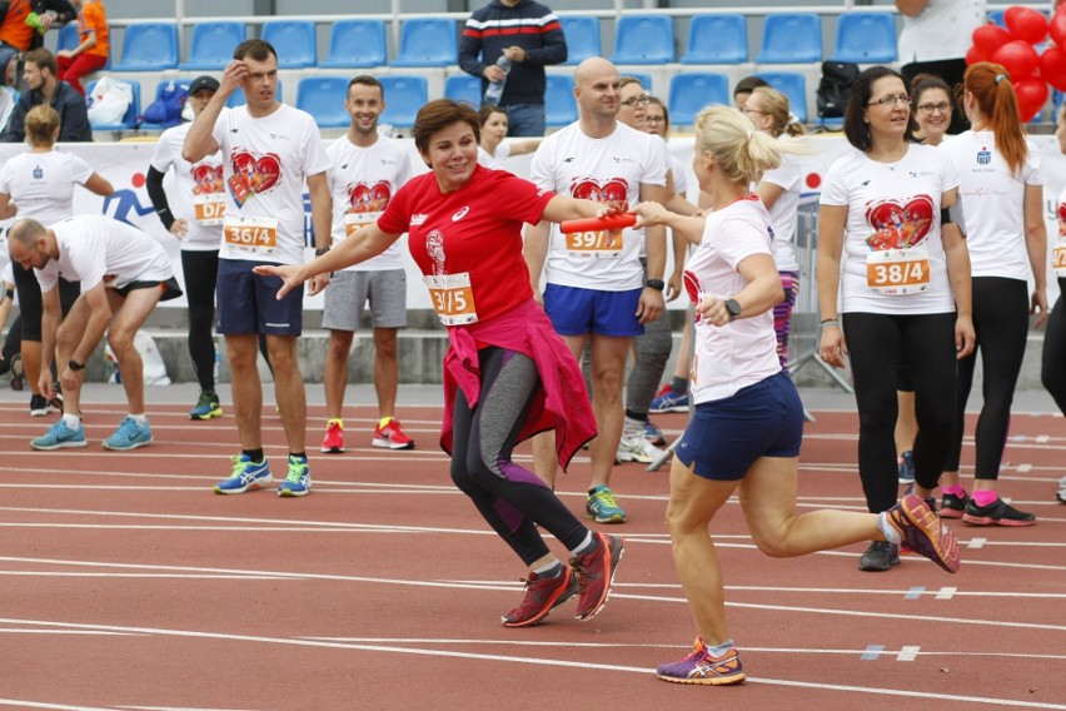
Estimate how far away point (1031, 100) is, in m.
13.56
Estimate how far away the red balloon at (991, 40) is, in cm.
1322.7
